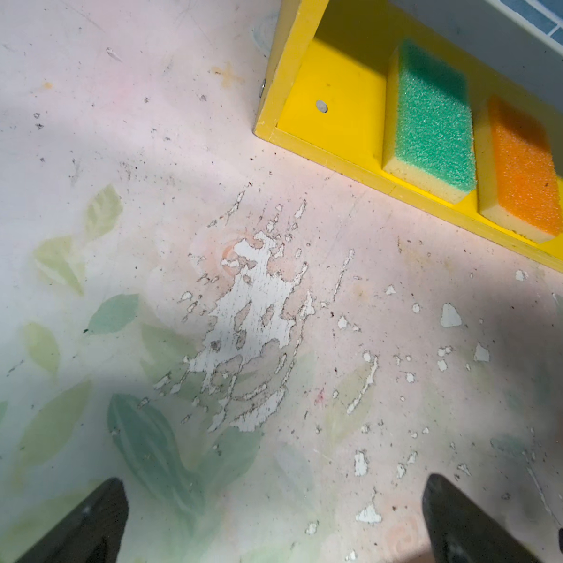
How far is the orange sponge at (523, 165) from me, looking through this camera? Close to 268 millimetres.
How long is the green sponge at (435, 122) in actual size? Around 115 millimetres, longest side.
